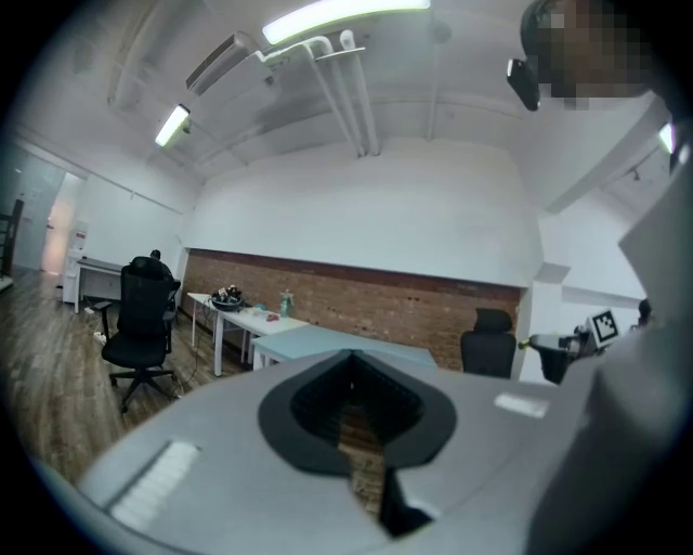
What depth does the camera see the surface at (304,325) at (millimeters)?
1581 mm
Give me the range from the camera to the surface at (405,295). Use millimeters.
1482 mm
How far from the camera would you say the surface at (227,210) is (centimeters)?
222 cm
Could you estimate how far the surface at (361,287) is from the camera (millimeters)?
1603 mm
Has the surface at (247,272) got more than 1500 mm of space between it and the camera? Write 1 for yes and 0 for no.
1
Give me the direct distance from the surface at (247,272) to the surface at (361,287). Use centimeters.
158 cm
